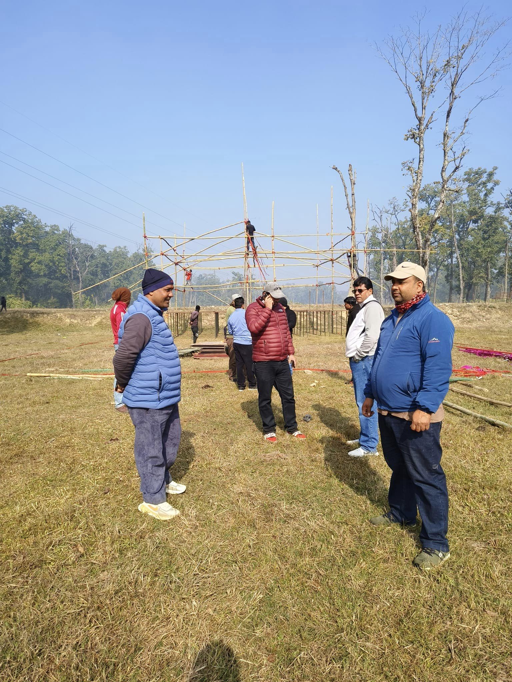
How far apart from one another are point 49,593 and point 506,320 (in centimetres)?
2874

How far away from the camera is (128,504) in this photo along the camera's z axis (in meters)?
3.32

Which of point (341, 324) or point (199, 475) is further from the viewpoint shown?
point (341, 324)

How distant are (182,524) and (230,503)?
0.51 meters

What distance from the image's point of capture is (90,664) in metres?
1.84

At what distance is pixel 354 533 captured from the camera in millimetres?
2863

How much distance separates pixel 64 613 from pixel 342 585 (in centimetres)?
172

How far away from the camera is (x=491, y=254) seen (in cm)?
4016

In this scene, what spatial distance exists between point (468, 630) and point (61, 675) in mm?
2164

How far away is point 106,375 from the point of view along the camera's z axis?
862 cm

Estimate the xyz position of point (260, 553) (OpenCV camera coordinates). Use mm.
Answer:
(31, 1577, 2654)

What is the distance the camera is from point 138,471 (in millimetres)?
3164

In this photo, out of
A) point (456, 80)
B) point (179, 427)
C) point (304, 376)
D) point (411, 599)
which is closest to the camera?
point (411, 599)

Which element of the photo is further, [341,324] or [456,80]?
[341,324]

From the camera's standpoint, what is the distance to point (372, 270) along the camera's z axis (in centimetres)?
5788

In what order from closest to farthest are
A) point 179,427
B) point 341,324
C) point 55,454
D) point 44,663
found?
point 44,663 < point 179,427 < point 55,454 < point 341,324

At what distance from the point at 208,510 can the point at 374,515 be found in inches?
57.0

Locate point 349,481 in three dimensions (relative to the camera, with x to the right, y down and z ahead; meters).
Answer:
(0.97, 1.46, 3.71)

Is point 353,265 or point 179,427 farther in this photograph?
point 353,265

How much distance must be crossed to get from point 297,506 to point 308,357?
855 cm

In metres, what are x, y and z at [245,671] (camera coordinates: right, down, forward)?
(-0.05, 1.68, 1.82)

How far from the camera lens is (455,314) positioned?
25.4 m

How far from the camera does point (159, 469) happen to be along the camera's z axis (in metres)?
3.07
